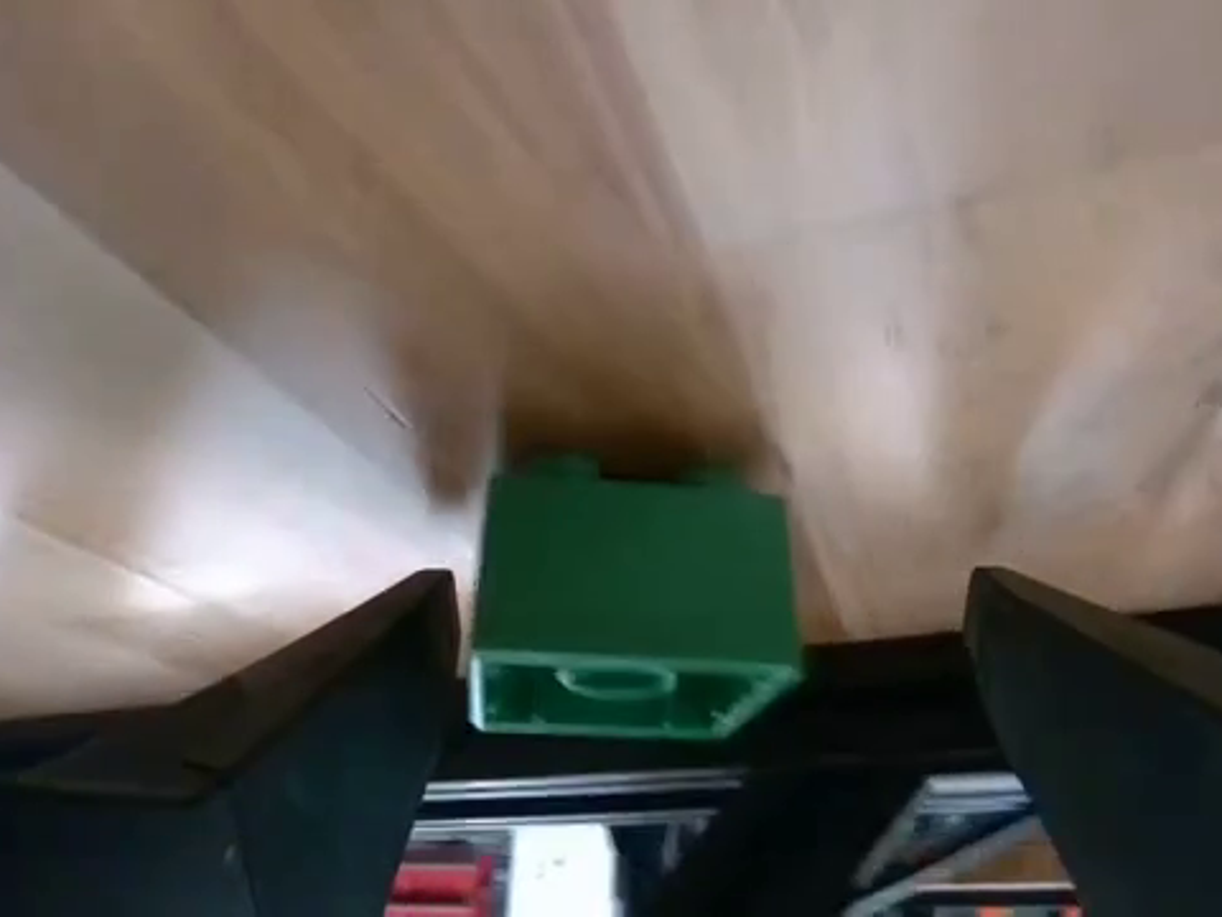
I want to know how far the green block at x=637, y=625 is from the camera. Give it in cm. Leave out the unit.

8.3

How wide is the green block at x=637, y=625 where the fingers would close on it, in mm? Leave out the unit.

32

